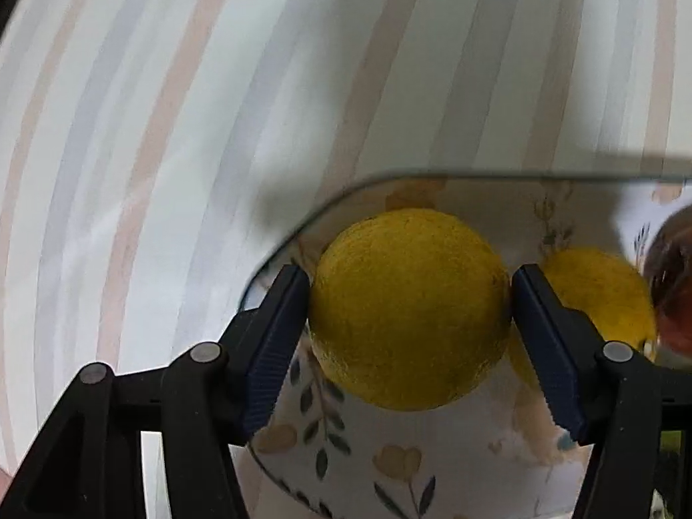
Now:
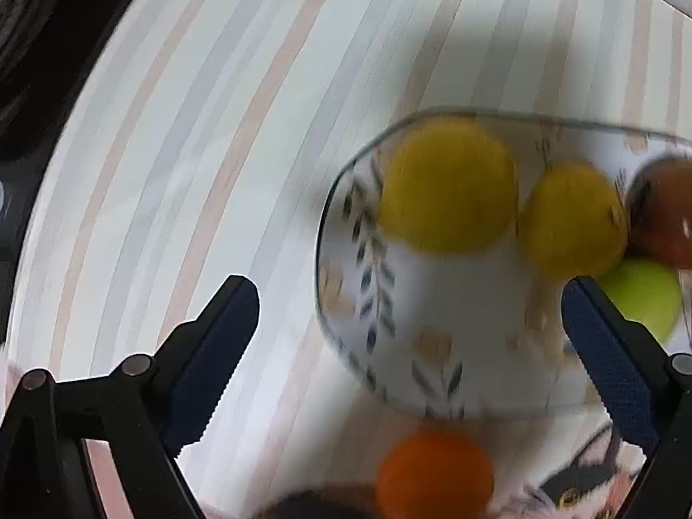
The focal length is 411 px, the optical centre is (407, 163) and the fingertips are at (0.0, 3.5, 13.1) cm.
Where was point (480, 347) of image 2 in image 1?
[454, 460]
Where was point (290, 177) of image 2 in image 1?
[196, 257]
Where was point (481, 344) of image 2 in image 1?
[456, 456]
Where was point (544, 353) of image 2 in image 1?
[533, 453]
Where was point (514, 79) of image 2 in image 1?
[499, 104]
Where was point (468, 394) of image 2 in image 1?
[443, 513]
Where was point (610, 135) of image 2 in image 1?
[637, 186]
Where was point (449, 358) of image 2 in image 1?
[419, 473]
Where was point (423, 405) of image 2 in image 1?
out of view
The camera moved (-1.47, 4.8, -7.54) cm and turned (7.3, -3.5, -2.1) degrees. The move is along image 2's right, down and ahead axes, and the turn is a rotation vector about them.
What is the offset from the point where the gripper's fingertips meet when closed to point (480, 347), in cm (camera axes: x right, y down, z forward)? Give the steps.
Match in image 1: (454, 460)
Lens distortion: too large to triangulate
Depth ≈ 20.4 cm
Right of the camera ≈ 3.9 cm
Down from the camera ≈ 10.0 cm
Offset = (right, down, depth) − fingertips = (3.9, 10.0, 20.4) − (0.0, 3.5, 13.1) = (3.9, 6.5, 7.3) cm
Between the fingers? no
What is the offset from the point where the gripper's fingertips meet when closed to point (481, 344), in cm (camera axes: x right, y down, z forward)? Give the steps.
Match in image 1: (456, 456)
Lens distortion: too large to triangulate
Depth ≈ 20.5 cm
Right of the camera ≈ 4.0 cm
Down from the camera ≈ 9.8 cm
Offset = (right, down, depth) − fingertips = (4.0, 9.8, 20.5) − (0.0, 3.5, 13.1) = (4.0, 6.3, 7.4) cm
Between the fingers? no
